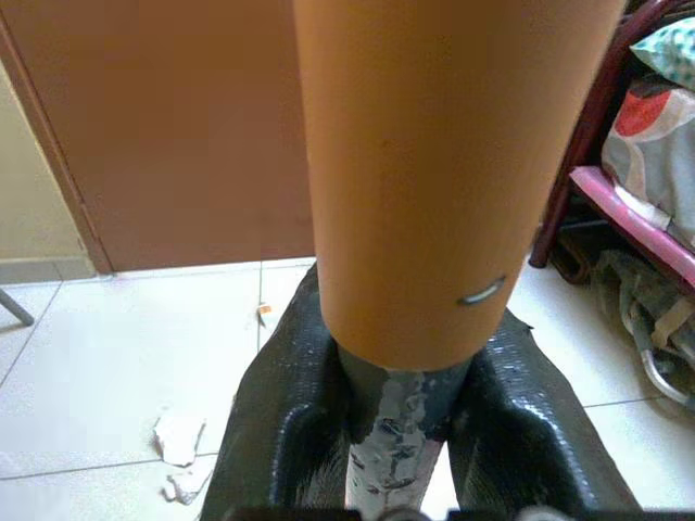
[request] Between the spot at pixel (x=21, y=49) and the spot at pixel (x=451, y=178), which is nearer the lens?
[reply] spot at pixel (x=451, y=178)
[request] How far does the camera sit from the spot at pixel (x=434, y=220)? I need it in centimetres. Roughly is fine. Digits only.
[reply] 6
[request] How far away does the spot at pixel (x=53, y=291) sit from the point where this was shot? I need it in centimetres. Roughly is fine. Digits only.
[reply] 121
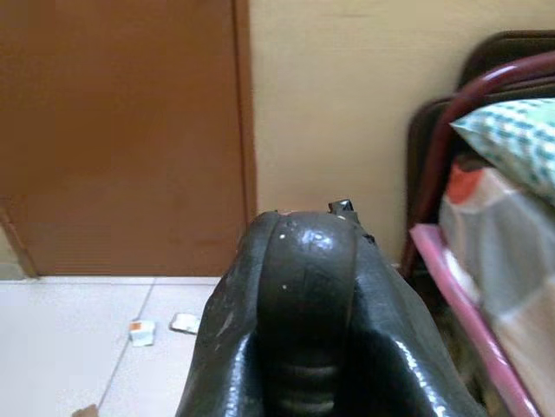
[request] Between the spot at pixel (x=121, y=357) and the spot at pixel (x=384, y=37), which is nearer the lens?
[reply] spot at pixel (x=384, y=37)
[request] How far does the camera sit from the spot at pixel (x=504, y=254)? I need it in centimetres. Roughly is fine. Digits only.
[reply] 64
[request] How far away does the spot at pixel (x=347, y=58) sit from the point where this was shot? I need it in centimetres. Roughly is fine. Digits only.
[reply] 88
